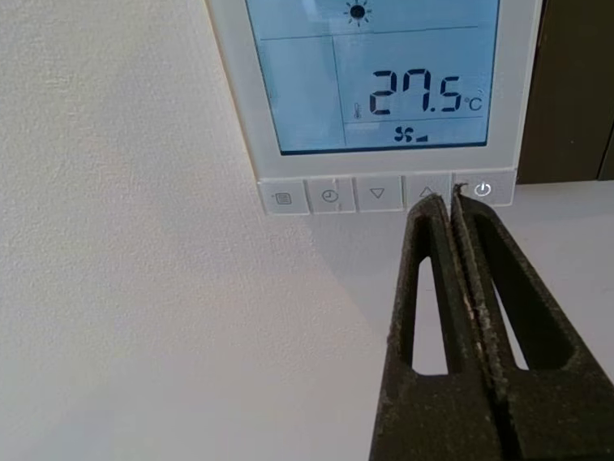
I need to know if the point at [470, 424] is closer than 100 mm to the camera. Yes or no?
Yes
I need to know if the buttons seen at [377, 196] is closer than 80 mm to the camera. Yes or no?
No
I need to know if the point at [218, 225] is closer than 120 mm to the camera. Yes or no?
No
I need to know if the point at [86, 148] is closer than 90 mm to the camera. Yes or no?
No
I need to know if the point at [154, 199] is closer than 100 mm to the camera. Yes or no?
No
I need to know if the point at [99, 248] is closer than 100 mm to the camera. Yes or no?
No
